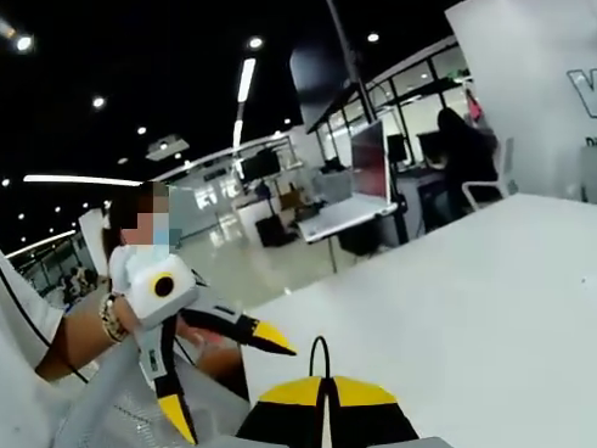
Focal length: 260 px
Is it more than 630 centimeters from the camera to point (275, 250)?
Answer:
No
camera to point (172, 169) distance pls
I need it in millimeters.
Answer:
4746 millimeters
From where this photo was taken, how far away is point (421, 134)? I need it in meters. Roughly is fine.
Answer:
3.05 meters
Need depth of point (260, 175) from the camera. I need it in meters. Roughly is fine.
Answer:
3.60 meters
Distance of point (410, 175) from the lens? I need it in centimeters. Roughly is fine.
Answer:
195 centimeters
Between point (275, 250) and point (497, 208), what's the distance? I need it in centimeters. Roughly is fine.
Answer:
314 centimeters
